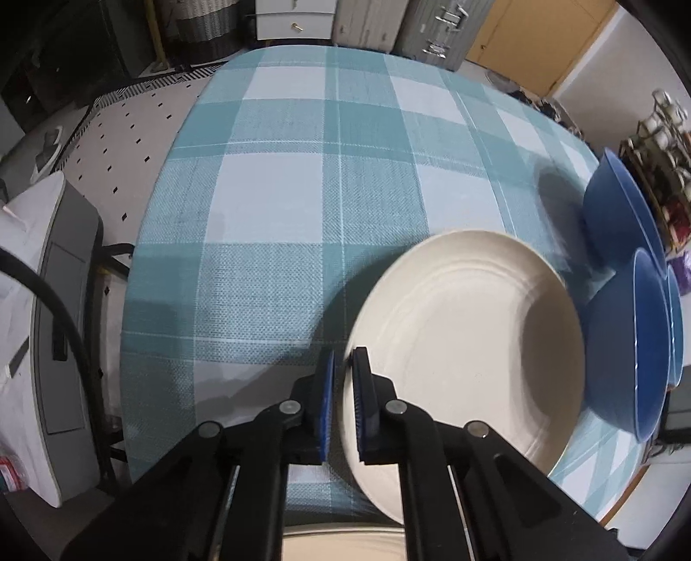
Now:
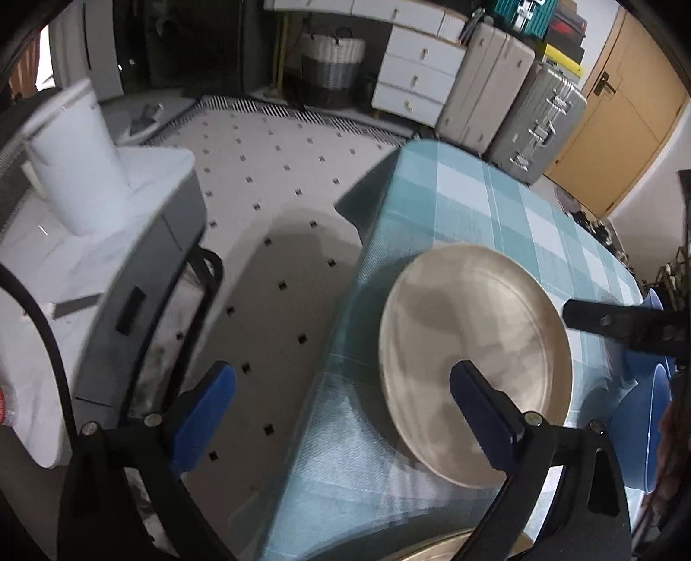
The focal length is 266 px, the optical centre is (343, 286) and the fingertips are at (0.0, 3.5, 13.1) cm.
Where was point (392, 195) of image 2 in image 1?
[185, 128]
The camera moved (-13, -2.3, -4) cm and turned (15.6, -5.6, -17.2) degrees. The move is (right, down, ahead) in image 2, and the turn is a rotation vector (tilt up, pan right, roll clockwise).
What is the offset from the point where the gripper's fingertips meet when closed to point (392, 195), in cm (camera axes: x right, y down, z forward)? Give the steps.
Match in image 1: (185, 128)
Lens distortion: too large to triangulate
Estimated depth: about 25.5 cm
Right of the camera: about 5.0 cm
Down from the camera: about -9.3 cm
From the fingertips = (right, down, depth) - fingertips = (5.0, -9.3, 25.5) - (0.0, 3.5, 13.1) = (5.0, -12.8, 12.4) cm
Between the fingers? no
